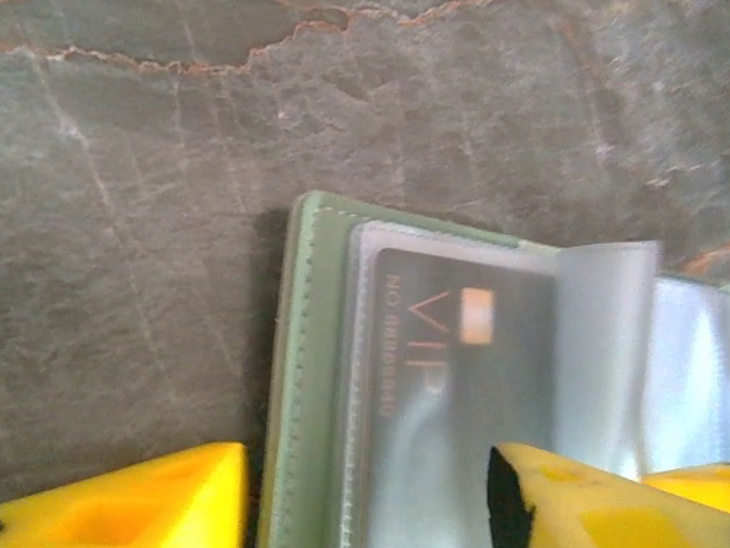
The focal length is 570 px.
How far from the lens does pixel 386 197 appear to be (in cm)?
11.8

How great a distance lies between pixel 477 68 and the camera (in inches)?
5.33

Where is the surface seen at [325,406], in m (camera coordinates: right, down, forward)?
(-0.007, 0.023, 0.099)

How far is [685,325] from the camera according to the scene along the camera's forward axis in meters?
0.159

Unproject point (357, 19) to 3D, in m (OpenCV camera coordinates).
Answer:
(-0.002, -0.053, 0.118)

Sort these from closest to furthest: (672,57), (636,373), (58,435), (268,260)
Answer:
(58,435)
(268,260)
(636,373)
(672,57)

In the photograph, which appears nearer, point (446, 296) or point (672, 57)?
point (446, 296)

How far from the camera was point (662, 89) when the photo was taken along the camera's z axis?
17.9 centimetres

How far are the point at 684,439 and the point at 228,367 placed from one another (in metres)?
0.127

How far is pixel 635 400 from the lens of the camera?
0.123 meters

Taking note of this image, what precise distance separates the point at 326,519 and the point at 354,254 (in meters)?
0.046

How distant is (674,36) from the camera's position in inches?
7.29

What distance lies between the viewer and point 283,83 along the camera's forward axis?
0.352ft

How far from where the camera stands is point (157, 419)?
0.091 meters

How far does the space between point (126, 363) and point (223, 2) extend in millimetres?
66

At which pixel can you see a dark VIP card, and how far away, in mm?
(452, 353), 112 mm

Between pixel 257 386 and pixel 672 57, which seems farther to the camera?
pixel 672 57

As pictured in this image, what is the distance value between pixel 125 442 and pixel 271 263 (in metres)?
0.038
